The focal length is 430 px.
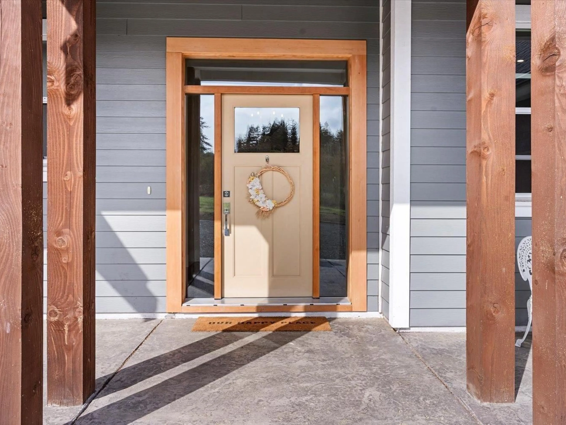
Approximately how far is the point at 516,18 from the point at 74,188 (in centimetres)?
353

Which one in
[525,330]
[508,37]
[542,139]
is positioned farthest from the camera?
[525,330]

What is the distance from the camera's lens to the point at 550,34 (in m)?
1.45

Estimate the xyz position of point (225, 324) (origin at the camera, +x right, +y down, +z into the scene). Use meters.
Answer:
(-0.47, 0.92, 3.56)

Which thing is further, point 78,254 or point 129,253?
point 129,253

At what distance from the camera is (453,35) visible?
3.52 meters

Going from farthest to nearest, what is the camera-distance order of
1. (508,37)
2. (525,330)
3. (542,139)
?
(525,330) → (508,37) → (542,139)

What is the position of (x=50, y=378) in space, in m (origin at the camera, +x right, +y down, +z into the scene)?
(-1.14, 0.81, 2.15)

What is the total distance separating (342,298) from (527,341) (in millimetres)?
1496

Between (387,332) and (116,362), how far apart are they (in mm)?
1966

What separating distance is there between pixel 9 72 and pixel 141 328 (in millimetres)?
2491

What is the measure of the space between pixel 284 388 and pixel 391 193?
5.85ft

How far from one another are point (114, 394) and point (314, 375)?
1104mm

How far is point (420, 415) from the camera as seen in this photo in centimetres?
208

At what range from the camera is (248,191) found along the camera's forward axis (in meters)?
3.98

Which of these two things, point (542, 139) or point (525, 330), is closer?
point (542, 139)

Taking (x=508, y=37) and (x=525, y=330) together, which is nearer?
(x=508, y=37)

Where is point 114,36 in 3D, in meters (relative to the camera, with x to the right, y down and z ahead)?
(-1.43, -1.50, 3.73)

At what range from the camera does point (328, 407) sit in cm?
216

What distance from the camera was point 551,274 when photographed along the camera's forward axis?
1438mm

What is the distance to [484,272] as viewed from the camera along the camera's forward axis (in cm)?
212

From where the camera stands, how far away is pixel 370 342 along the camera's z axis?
315 centimetres

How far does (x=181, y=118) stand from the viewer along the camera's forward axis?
3744mm
